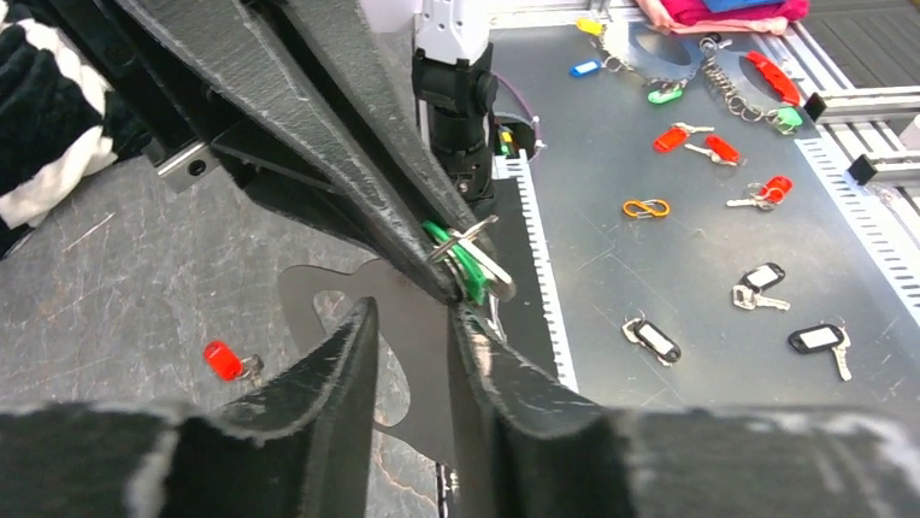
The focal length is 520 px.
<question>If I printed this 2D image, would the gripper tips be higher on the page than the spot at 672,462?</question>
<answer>yes</answer>
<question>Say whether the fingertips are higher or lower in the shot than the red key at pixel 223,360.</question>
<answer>higher</answer>
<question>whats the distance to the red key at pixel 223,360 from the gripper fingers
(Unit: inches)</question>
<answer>15.9</answer>
